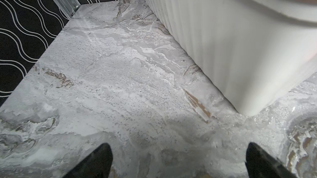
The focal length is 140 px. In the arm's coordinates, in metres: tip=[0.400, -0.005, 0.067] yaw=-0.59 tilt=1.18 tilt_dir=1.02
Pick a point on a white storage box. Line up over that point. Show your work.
White storage box: at (242, 42)
Where the gripper would land: (184, 167)
Offset right in the picture ≈ 0.047 m
Offset up in the picture ≈ 0.053 m
Picture right, in the arm's axes = (cos(yaw), sin(yaw)) = (cos(-0.59), sin(-0.59)) = (0.831, -0.556)
Picture up, in the arm's axes = (-sin(yaw), cos(yaw)) = (0.556, 0.831)
Move = offset right × picture right + offset up × picture up = 0.047 × (0.831, -0.556) + 0.053 × (0.556, 0.831) = (0.069, 0.018) m
Goal = tip + move = (0.400, -0.005) + (0.069, 0.018) = (0.469, 0.013) m
Distance to move = √(0.069² + 0.018²) = 0.071 m
Lined up already (within 0.02 m)? 0.071 ≥ 0.02, so no
